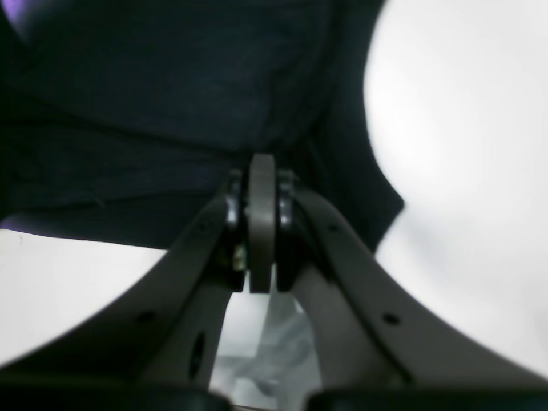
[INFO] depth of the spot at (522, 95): 0.171 metres
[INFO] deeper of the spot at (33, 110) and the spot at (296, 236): the spot at (33, 110)
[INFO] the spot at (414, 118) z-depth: 0.180 metres
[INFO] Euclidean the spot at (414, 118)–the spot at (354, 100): 0.038 metres
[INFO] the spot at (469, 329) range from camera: 0.182 metres
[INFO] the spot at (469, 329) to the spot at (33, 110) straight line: 0.290 metres
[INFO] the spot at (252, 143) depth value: 0.176 metres
